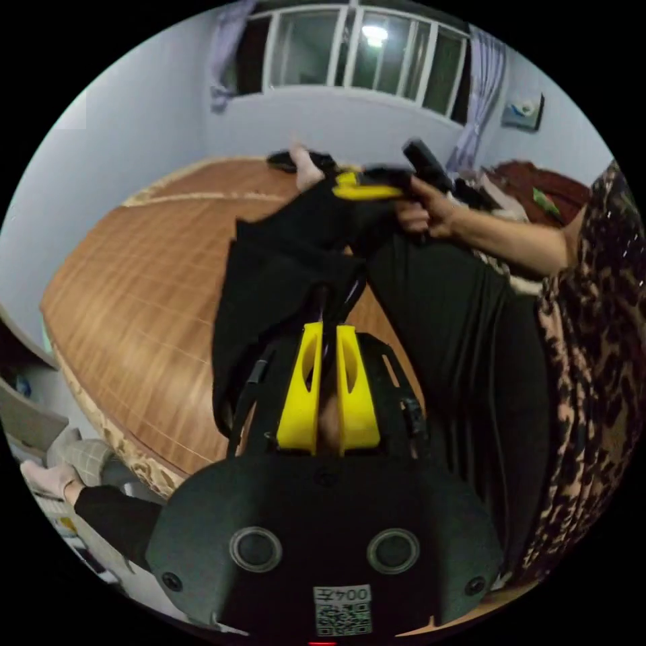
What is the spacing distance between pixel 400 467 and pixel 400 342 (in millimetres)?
361

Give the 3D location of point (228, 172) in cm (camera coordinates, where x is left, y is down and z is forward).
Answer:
(60.9, -97.7, 85.3)

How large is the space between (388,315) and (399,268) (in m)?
0.109

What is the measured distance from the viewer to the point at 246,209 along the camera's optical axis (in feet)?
1.939

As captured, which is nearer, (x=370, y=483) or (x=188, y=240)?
(x=370, y=483)

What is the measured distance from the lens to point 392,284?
1.330 feet

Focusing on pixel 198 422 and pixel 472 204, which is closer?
pixel 198 422

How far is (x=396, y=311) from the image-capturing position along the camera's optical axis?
15.47 inches

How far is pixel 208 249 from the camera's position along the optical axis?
1.514 ft

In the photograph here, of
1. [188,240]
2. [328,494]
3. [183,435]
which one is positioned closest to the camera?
[328,494]

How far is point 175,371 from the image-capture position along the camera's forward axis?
0.284 m

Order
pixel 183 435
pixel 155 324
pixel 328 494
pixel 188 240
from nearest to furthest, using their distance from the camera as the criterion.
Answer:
pixel 328 494 → pixel 183 435 → pixel 155 324 → pixel 188 240

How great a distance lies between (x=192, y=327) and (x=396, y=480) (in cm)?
41.8

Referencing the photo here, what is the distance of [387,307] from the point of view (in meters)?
0.408

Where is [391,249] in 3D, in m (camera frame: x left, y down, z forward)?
(-0.155, -0.185, 0.409)

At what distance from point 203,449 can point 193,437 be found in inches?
1.02

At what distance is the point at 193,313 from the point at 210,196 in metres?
0.682

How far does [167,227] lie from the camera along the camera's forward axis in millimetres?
514

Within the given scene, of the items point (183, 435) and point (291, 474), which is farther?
point (183, 435)

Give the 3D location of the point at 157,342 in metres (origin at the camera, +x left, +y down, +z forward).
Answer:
(0.351, 0.029, 0.304)

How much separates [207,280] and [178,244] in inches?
9.63

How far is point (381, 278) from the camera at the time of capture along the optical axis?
428 millimetres

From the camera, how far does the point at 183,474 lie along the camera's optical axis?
198mm
